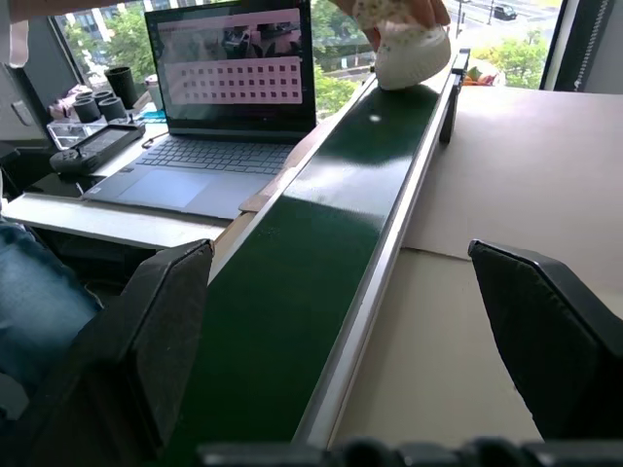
Operator: what depth is the spot at x=457, y=186 at
Measure in millimeters. Just the number.
Robot: 354
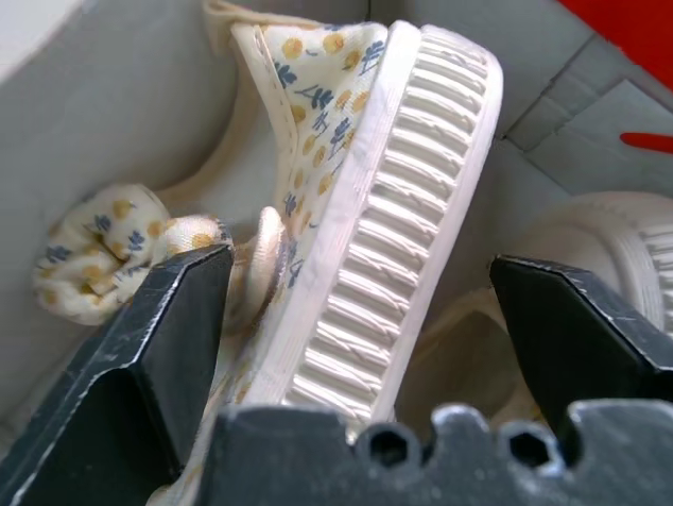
Operator: what depth is the spot at x=341, y=173 at
Measure in millimeters. Just the number.
Robot: 79
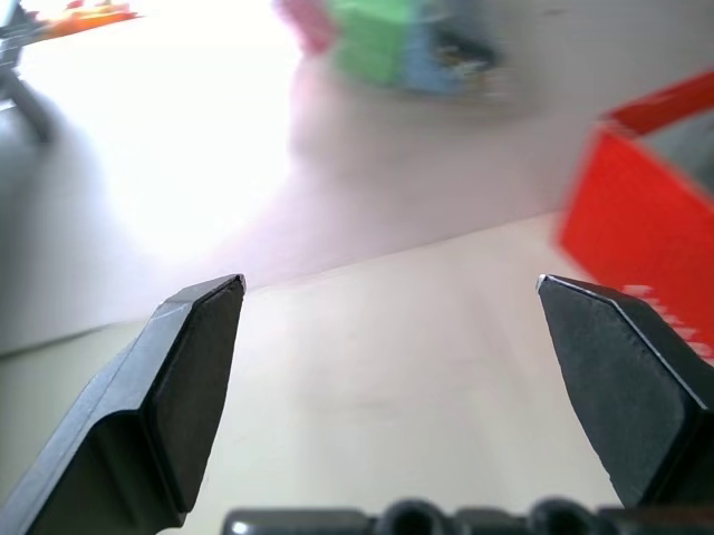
Operator: what depth is the spot at x=679, y=372 at
Measure in millimeters. Just the number.
Robot: 62
